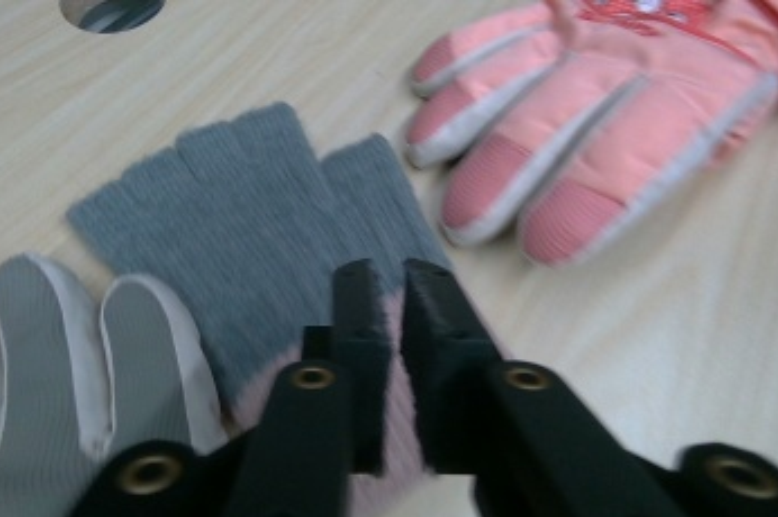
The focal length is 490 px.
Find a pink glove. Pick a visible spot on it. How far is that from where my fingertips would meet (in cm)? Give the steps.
Where the fingertips would meet: pixel (388, 302), depth ~ 11.4 cm
Pink glove: pixel (596, 95), depth ~ 16.3 cm
Ahead = object depth - fingertip depth = 16.3 - 11.4 = 4.9 cm
Right of the fingertips ~ 7.5 cm
Down from the fingertips ~ -6.6 cm
Distance = sqrt(ahead**2 + right**2 + down**2) = sqrt(4.9**2 + 7.5**2 + (-6.6)**2) = 11.1 cm
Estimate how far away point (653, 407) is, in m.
0.17
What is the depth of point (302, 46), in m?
0.23
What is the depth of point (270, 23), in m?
0.23
